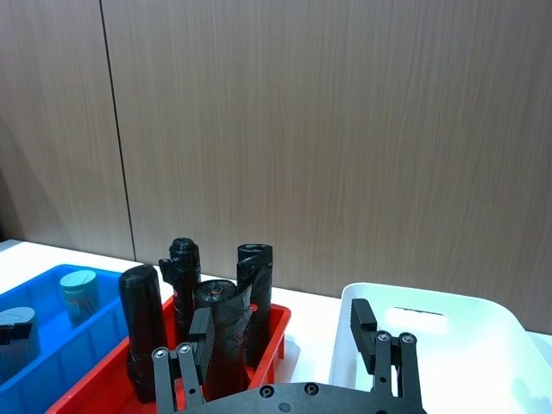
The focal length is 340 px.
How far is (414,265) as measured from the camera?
1.857ft

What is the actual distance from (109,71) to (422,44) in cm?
54.5

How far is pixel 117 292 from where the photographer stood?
0.556m

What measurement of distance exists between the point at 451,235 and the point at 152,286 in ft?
1.462

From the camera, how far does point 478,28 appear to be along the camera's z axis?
44.4cm

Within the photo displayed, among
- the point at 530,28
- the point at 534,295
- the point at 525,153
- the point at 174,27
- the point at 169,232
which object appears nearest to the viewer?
the point at 530,28

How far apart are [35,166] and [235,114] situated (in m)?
0.510

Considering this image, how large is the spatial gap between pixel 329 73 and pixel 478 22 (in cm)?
20.2

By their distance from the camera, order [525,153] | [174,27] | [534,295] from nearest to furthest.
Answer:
1. [525,153]
2. [534,295]
3. [174,27]

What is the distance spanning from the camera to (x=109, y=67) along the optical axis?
2.080ft

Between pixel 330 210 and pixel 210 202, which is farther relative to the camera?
pixel 210 202

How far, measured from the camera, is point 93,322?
0.443 meters

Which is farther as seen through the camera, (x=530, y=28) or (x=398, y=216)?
(x=398, y=216)

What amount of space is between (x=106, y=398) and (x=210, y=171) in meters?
0.389

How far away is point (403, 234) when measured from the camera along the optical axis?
0.556 metres

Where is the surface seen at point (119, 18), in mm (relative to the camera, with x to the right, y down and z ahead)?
(-276, -338, 600)

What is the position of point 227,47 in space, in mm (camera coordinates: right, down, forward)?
(-78, -265, 557)

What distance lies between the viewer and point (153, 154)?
2.172 ft

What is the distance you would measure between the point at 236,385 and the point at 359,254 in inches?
12.33

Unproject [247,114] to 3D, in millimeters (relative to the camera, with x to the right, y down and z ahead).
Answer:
(-45, -159, 579)

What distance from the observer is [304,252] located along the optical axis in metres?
0.624

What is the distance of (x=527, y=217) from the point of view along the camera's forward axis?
49.1 centimetres
